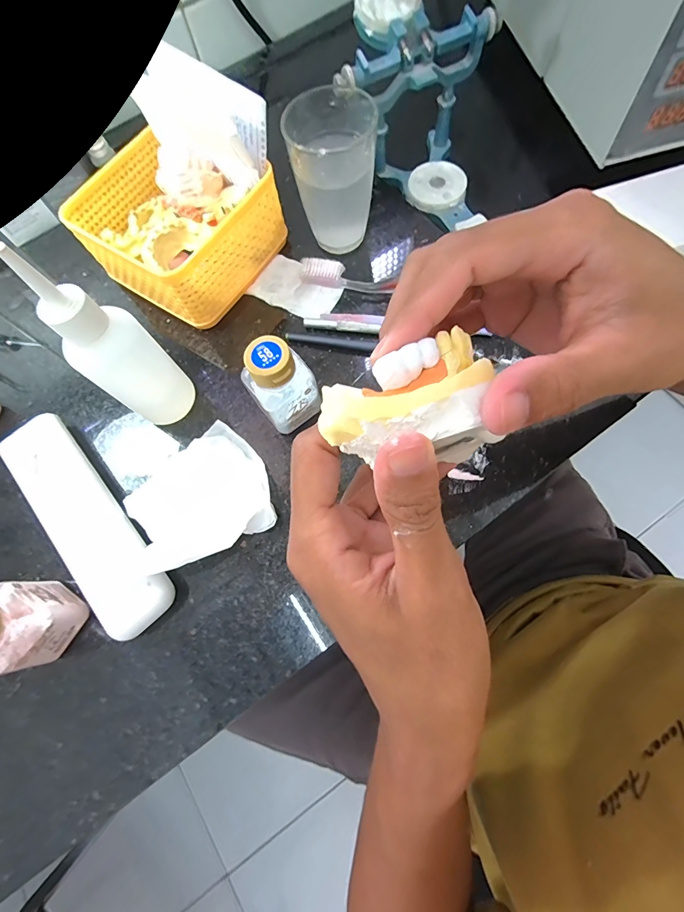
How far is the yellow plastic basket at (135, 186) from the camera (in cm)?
32.4
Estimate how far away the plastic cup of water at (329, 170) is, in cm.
31.0
